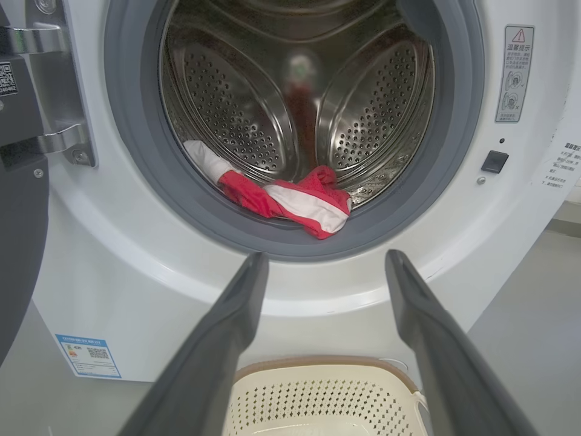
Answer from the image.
Could you estimate how far the spot at pixel (400, 227) is from the camera, in centimetres? Answer: That's 33.6cm.
Which is farther from the spot the photo was taken from, the spot at pixel (264, 210) or the spot at pixel (96, 142)? Answer: The spot at pixel (264, 210) is further.
What is the Euclidean distance between the grey gasket near (293, 247) and the spot at pixel (264, 210), in centimetres? Answer: The distance is about 7.0cm.
Straight-line distance, the spot at pixel (508, 91) to the spot at pixel (96, 142), in centimetres? Answer: I get 39.3cm.
Who is nearer to the camera, the grey gasket near (293, 247) or the spot at pixel (328, 338)? Answer: The grey gasket near (293, 247) sits closer.
i need the depth for the spot at pixel (16, 153)
Use centimetres. Answer: Maybe 24.3cm.
distance from camera to the spot at pixel (508, 91), in centimetres? Answer: Looks like 24.6cm.
